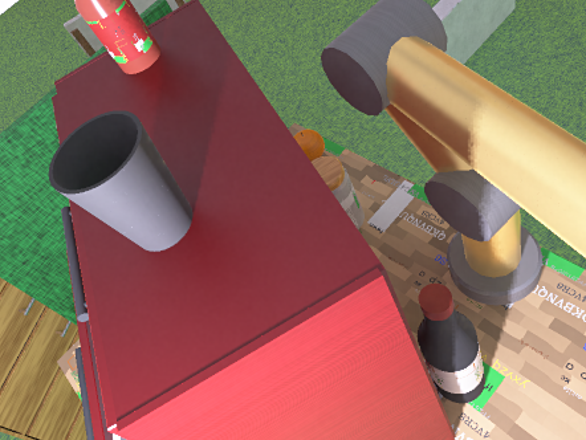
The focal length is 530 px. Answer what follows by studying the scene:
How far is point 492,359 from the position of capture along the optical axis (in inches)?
26.66

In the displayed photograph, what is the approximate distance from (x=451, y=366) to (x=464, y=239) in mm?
171

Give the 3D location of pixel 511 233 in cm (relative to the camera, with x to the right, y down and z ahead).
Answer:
(25.0, 1.5, 62.1)

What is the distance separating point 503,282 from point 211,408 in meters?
0.468

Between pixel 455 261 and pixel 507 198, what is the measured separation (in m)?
0.195

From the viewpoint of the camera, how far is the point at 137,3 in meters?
1.879

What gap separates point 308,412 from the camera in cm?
41.3

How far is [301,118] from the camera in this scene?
2400mm

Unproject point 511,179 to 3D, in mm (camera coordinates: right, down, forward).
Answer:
(173, -32, 427)

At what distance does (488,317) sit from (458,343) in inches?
7.50

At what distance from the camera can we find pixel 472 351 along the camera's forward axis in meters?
0.553

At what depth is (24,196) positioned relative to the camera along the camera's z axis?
3.387 feet

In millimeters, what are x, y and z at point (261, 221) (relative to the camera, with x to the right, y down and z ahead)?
(-22, 1, 370)

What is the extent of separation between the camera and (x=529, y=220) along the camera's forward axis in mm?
1778

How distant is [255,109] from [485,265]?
0.391m

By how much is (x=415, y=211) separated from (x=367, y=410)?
42.5 cm

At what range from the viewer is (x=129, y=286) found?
377 millimetres

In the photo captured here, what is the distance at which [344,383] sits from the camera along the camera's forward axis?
1.320 feet
